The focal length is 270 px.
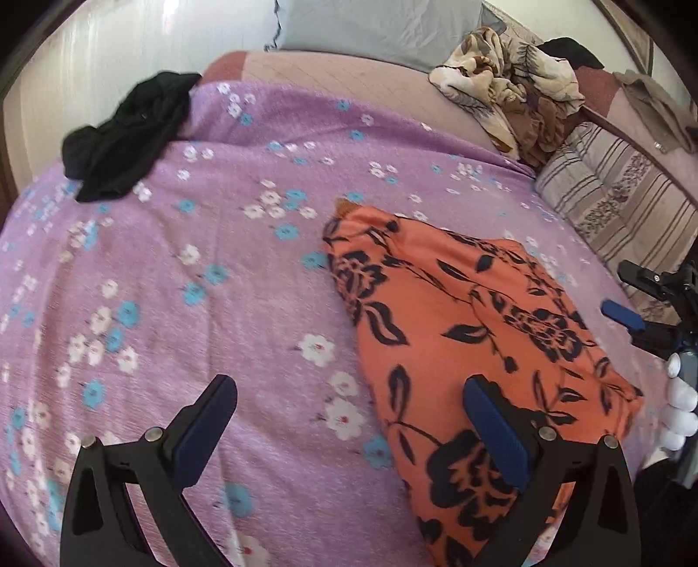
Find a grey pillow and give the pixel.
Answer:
(374,26)

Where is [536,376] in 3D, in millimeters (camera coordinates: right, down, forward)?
(117, 47, 130)

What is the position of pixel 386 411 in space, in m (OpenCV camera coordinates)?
(0.020, 0.059, 0.131)

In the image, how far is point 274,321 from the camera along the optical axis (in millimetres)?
188

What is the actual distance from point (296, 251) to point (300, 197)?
100 millimetres

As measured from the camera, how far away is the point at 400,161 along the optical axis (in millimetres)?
422

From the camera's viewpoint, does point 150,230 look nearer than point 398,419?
No

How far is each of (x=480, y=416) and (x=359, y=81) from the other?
1.844 feet

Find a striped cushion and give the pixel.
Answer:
[619,192]

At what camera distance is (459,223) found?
0.33 m

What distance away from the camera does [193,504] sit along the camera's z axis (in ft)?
0.31

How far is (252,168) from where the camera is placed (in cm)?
32.9

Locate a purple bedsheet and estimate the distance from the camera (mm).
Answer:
[183,271], 201 mm

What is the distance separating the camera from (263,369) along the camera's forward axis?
0.16 meters

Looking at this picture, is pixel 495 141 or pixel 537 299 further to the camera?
pixel 495 141

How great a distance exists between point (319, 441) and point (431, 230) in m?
0.19

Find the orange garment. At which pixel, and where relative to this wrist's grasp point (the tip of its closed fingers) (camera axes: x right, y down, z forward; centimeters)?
(471,349), offset (6.7, -0.8, 0.2)

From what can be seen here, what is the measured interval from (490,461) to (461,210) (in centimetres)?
35.5

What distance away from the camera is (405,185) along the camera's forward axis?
0.38 m

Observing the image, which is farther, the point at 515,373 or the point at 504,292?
the point at 504,292

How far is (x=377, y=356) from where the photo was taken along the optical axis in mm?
142

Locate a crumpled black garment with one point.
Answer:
[127,139]
